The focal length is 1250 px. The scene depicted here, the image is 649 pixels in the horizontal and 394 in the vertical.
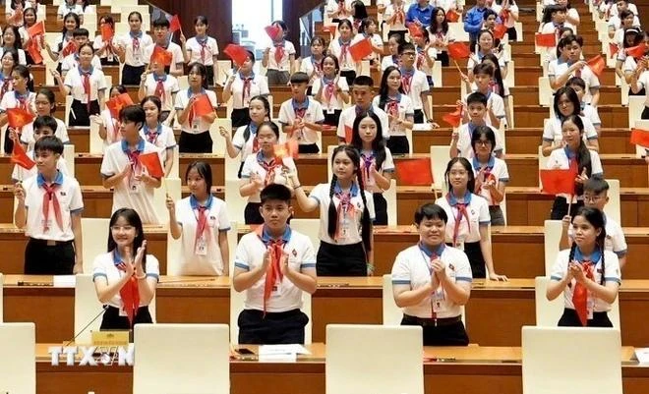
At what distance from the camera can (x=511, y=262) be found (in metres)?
7.67

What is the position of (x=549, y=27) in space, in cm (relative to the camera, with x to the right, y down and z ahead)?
(235, -178, 1302)

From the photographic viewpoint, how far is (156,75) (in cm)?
1076

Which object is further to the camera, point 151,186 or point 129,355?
point 151,186

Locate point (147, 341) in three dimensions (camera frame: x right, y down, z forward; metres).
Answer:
(-0.75, 0.62, 5.31)

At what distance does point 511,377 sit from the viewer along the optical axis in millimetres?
5332

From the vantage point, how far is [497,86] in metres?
10.3

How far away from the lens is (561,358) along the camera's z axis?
5223 mm

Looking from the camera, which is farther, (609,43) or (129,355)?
(609,43)

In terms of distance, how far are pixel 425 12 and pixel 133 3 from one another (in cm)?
390

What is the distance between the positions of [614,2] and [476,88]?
4970 mm

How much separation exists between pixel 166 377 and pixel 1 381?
0.70 m

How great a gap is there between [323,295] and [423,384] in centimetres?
150

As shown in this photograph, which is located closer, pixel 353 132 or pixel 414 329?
pixel 414 329

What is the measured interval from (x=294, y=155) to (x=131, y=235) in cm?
192

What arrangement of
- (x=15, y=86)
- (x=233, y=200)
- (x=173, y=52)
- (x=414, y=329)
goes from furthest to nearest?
(x=173, y=52)
(x=15, y=86)
(x=233, y=200)
(x=414, y=329)

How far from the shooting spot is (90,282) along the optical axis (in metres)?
6.12

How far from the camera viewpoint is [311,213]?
8.57m

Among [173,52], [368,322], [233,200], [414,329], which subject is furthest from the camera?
[173,52]

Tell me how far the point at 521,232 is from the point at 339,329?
2.70m

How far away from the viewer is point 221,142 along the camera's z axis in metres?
10.1

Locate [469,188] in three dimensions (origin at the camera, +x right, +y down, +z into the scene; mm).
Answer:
(812, -50, 6980)

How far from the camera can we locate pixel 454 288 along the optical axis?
222 inches
